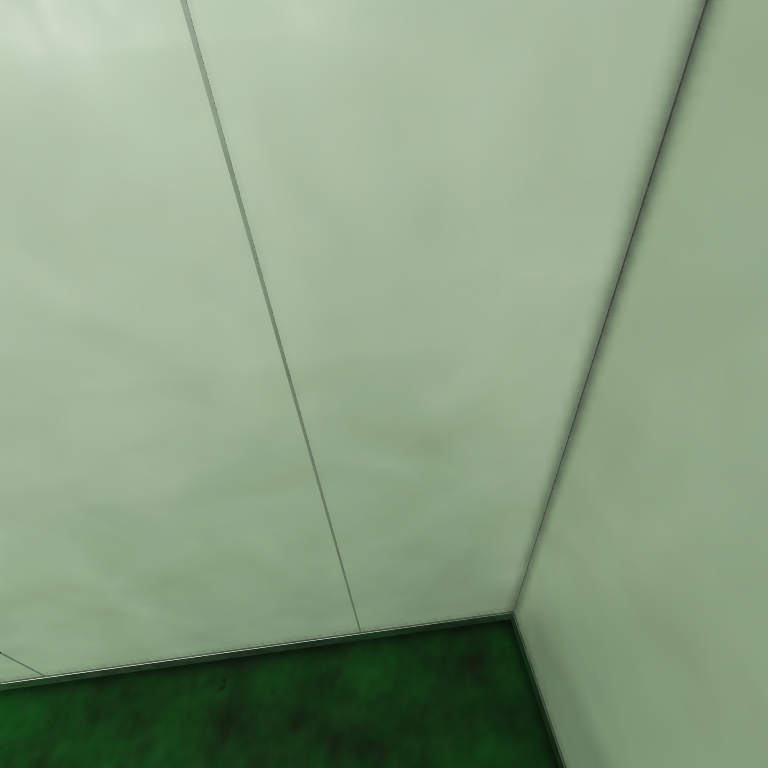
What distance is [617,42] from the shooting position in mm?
459

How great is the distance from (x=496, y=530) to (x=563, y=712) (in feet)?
1.809

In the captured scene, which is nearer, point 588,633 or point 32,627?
point 588,633

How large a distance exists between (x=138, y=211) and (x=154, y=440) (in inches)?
17.42

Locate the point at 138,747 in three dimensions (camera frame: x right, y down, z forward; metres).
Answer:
(-0.806, 1.194, 1.273)

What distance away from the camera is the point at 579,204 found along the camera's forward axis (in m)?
0.570

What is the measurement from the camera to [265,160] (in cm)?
49.7

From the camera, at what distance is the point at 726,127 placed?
0.438 meters

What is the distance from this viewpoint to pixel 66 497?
84.3 centimetres

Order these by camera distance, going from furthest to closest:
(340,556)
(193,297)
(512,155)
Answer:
(340,556) > (193,297) > (512,155)

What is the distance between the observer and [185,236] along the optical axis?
54.3 cm

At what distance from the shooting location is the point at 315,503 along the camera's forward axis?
0.942 meters

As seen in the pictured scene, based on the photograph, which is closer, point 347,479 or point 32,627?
point 347,479

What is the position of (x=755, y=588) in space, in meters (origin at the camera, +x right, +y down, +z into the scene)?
(0.450, 0.248, 0.469)

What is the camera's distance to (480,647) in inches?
56.07

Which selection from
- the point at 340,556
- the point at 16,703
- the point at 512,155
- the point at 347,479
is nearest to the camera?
the point at 512,155

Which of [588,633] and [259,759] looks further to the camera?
[259,759]

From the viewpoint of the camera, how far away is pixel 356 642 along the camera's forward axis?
4.809ft

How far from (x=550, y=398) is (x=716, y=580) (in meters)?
0.381

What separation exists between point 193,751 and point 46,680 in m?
0.640

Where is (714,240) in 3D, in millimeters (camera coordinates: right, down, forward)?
(400, -174, 469)

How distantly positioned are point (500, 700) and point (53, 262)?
1680 millimetres

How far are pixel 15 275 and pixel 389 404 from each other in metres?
0.611
